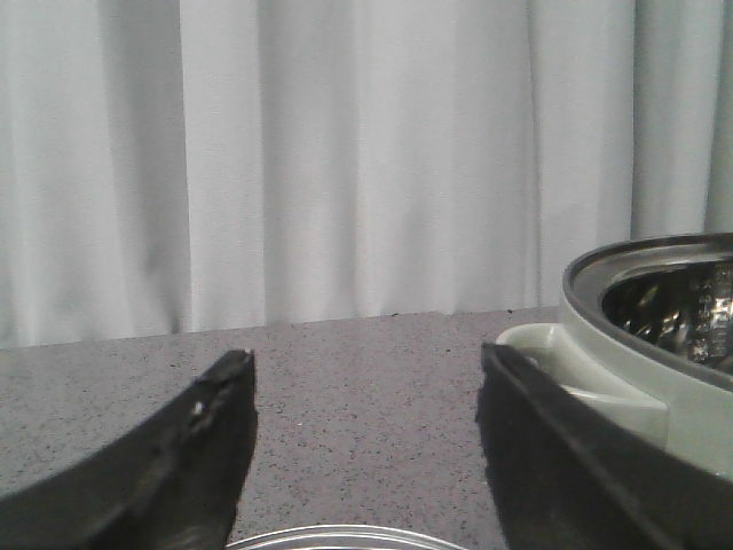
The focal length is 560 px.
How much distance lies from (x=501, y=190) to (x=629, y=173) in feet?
0.503

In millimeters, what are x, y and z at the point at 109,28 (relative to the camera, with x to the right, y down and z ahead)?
(-232, -202, 514)

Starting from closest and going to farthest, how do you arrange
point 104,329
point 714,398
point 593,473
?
point 593,473 < point 714,398 < point 104,329

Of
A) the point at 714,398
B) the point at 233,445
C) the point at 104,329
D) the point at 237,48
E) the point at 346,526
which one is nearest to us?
the point at 233,445

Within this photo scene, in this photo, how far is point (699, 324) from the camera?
1.089 ft

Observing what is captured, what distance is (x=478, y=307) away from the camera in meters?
0.633

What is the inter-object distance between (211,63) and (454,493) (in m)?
0.428

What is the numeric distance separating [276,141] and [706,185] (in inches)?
18.70

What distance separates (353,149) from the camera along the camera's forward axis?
23.60 inches

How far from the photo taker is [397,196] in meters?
0.595

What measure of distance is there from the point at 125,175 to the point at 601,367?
48.6 centimetres

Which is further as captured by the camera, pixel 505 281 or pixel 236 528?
pixel 505 281

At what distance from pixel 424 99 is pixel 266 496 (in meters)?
0.392

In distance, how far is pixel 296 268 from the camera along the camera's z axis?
61.5 centimetres

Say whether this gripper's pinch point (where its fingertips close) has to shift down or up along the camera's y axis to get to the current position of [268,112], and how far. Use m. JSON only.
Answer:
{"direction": "up", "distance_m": 0.171}

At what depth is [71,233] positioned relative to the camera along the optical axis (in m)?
0.567

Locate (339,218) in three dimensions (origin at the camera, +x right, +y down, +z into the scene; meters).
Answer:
(-0.030, -0.037, 0.613)

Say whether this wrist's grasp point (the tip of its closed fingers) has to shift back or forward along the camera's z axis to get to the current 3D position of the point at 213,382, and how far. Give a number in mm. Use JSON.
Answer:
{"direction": "back", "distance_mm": 22}

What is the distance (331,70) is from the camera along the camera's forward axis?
0.578m

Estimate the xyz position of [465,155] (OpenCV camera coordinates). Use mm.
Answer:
(100, -99, 574)

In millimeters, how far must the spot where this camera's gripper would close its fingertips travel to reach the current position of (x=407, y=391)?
356

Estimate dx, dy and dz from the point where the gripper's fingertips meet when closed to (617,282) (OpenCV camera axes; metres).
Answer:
(0.135, -0.017, 0.188)

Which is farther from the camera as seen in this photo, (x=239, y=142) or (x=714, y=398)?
(x=239, y=142)

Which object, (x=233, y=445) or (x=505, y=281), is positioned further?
(x=505, y=281)

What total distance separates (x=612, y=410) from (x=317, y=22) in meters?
0.489

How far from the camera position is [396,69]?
56.1 centimetres

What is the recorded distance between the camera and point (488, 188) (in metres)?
0.587
